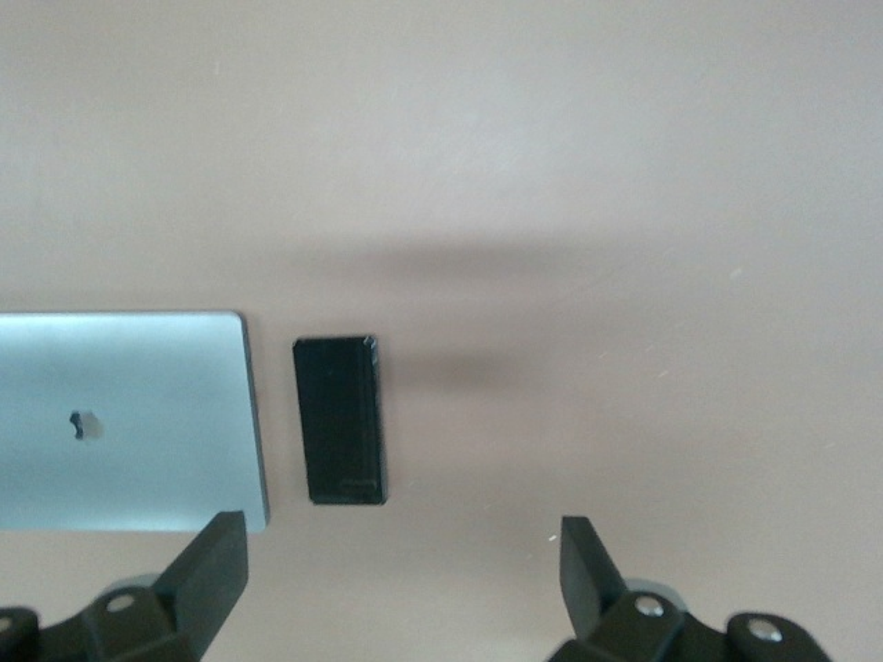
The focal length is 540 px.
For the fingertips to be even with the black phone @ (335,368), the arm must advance 30 centimeters.
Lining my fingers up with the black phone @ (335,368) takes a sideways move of 8 centimeters left.
